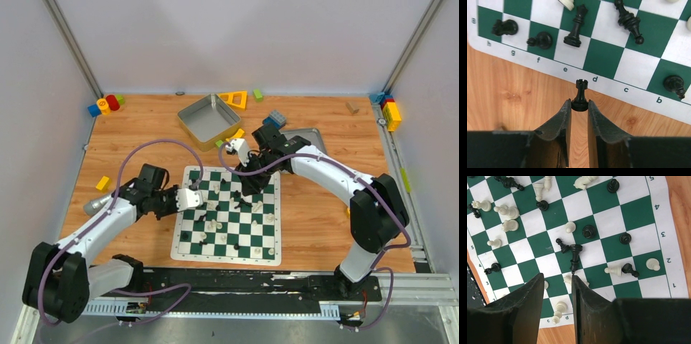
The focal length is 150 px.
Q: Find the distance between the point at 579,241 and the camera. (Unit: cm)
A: Around 22.9 cm.
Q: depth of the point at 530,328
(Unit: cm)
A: Roughly 8.7 cm.
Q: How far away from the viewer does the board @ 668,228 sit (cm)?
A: Close to 20.9 cm.
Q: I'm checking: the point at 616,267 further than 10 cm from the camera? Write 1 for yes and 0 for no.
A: 1
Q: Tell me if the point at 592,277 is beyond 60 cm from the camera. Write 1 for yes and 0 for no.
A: 0
